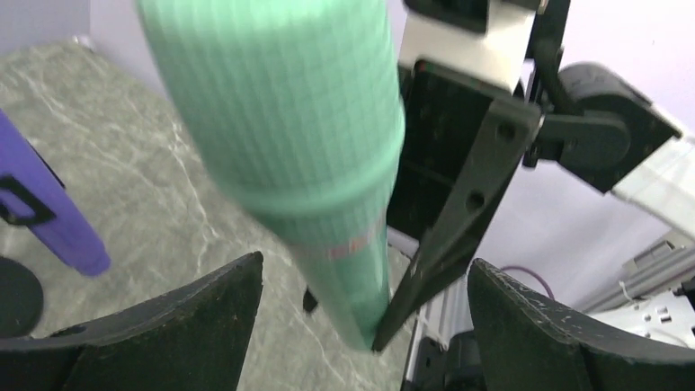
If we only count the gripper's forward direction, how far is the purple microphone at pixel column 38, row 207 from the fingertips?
8.5 centimeters ahead.
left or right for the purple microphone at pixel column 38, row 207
Hmm, left.
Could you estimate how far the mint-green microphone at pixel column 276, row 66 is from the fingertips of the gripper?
It measures 10.0 centimeters.
